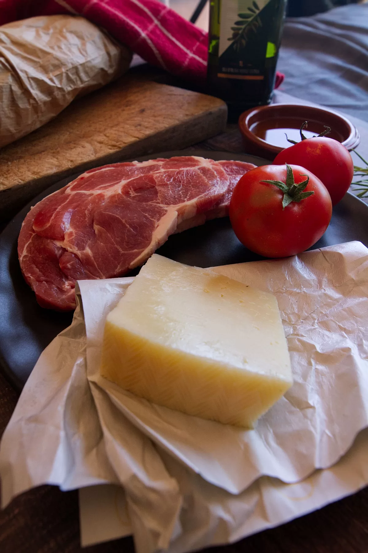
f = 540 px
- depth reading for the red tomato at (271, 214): 37.8cm
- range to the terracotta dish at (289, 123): 54.7cm
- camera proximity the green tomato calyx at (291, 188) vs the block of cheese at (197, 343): the block of cheese
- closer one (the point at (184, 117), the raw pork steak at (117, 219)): the raw pork steak at (117, 219)
